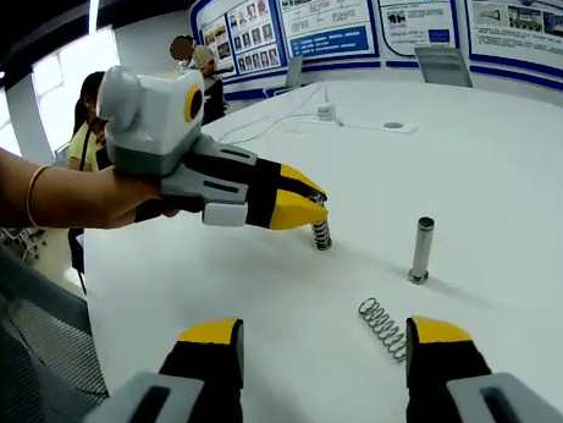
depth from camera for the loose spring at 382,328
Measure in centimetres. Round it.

15 cm.

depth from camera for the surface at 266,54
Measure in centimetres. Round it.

293 cm.

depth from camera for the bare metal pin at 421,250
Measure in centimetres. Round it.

16 cm.

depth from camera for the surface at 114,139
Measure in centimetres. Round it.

15 cm.

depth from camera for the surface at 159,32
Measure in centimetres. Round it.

342 cm.

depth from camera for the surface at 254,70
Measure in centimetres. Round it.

328 cm.

